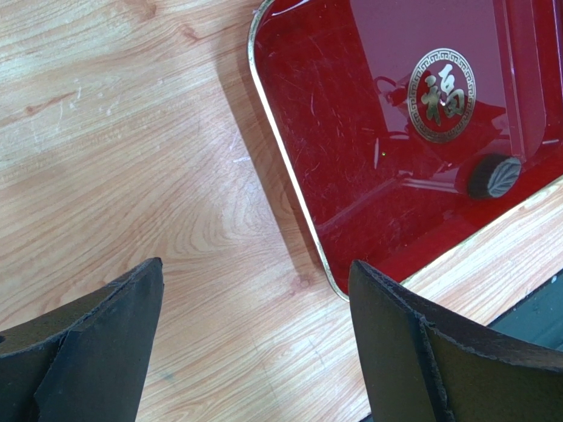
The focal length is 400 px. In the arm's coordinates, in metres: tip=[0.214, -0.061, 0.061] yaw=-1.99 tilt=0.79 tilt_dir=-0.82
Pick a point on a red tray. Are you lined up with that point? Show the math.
Red tray: pixel (411, 87)
Where the gripper would land if lowered vertically: (215, 242)
Error right in the image ≈ 0.117 m
Error up in the image ≈ 0.085 m
Image right, in the arm's axes = (cos(yaw), sin(yaw)) = (cos(-1.99), sin(-1.99)) = (-0.407, -0.913)
Image up, in the arm's axes = (-sin(yaw), cos(yaw)) = (0.913, -0.407)
Move = error right · image right + error up · image up = 0.117 · (-0.407, -0.913) + 0.085 · (0.913, -0.407) = (0.030, -0.141) m
Goal = tip + move = (0.214, -0.061) + (0.030, -0.141) = (0.244, -0.202) m
Length of the move = √(0.030² + (-0.141)²) = 0.144 m
Lined up (within 0.02 m)? 0.144 ≥ 0.02, so no
